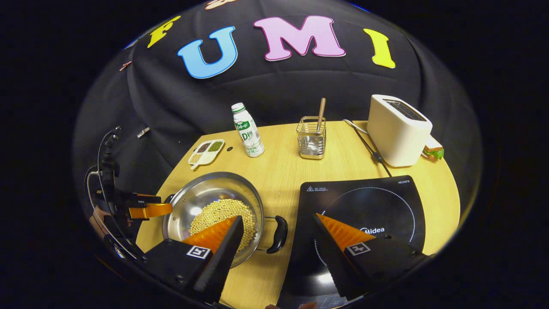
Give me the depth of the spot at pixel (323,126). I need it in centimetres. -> Roughly 38.2 centimetres
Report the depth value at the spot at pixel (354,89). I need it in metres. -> Roughly 0.522 metres
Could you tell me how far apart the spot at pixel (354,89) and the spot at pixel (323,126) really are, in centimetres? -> Roughly 39.4 centimetres
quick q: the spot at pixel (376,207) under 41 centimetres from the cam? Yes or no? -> Yes
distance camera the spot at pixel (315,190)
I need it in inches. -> Roughly 10.5 inches
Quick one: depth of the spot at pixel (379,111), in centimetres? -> Roughly 29.9 centimetres
